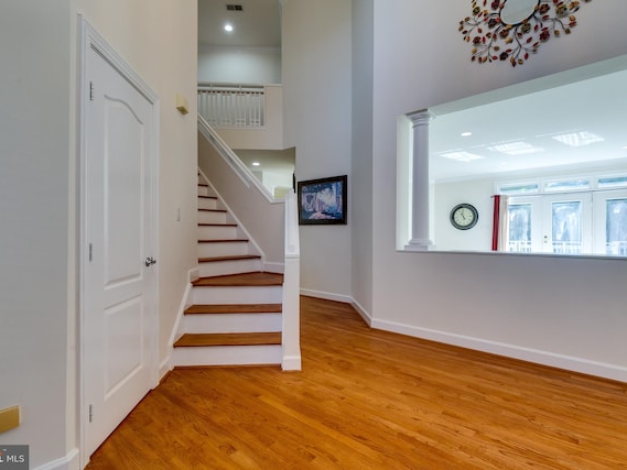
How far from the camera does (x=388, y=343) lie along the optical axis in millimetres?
3005

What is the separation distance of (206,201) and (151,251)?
82.0 inches

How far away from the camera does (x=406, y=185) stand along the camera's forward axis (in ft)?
11.2

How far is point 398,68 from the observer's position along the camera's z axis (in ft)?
10.9

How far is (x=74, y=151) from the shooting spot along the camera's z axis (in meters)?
1.32

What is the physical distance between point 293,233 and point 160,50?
177cm

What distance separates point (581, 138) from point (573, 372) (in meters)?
4.27

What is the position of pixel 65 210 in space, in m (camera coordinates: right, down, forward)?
(-1.12, -0.11, 1.28)

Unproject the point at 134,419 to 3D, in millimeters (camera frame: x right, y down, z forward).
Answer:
(-1077, 1114, 1727)

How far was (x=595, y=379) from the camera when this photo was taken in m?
2.37

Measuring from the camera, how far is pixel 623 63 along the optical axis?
2.35m

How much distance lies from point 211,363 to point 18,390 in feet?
4.58

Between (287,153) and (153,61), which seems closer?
(153,61)

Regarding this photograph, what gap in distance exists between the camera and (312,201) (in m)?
4.89

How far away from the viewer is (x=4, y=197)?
1.09 m

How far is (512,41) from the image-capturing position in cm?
270

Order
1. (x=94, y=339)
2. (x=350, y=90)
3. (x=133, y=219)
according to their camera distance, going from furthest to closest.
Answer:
(x=350, y=90)
(x=133, y=219)
(x=94, y=339)

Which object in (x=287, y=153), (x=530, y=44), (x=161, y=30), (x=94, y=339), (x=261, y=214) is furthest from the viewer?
(x=287, y=153)

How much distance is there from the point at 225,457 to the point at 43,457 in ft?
2.52

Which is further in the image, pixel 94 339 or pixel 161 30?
pixel 161 30

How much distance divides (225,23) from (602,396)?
8212 millimetres

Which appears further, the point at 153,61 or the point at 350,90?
the point at 350,90

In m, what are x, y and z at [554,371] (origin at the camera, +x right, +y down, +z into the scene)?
(1.99, 1.13, 2.48)
